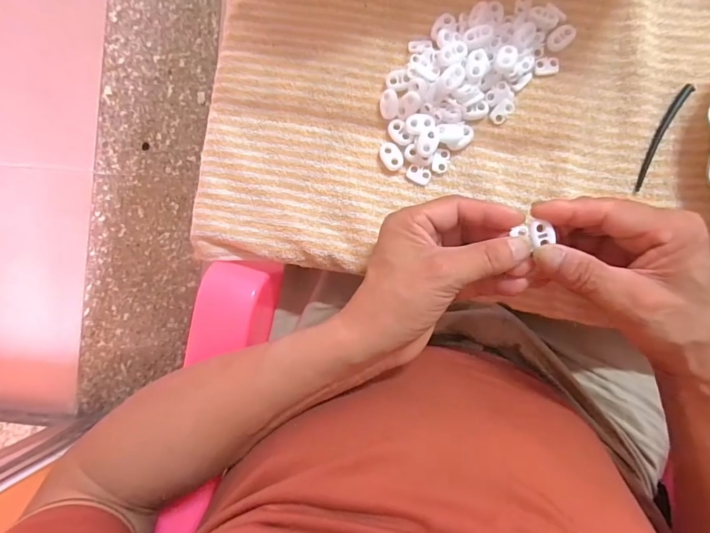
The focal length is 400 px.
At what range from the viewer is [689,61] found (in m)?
0.31

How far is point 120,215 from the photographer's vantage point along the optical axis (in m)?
0.85

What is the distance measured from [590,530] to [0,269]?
1.28m

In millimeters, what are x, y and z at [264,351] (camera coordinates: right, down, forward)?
(-60, 56, 268)

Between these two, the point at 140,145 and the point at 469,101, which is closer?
the point at 469,101

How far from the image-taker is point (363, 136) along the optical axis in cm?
32.1

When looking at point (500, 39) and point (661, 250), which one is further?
point (500, 39)

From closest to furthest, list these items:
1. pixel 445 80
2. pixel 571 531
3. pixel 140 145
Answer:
pixel 571 531 → pixel 445 80 → pixel 140 145

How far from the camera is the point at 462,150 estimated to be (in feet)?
1.04

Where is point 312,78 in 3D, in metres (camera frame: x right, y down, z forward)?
(-0.034, -0.151, 0.325)

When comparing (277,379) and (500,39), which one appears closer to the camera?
(277,379)

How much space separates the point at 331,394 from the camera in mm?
278

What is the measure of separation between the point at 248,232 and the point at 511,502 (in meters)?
0.25

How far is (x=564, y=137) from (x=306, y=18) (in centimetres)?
22.5

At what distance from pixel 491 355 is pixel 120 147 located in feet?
2.83

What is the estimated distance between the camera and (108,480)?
0.26 meters

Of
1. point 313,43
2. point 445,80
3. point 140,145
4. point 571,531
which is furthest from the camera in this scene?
point 140,145

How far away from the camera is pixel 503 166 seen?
0.31 meters

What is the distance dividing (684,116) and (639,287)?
17.2 cm

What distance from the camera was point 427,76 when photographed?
305mm

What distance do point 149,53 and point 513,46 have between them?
846mm

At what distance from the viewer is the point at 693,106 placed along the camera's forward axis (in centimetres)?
30.6

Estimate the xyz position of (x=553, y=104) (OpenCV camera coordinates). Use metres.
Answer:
(0.153, -0.125, 0.311)
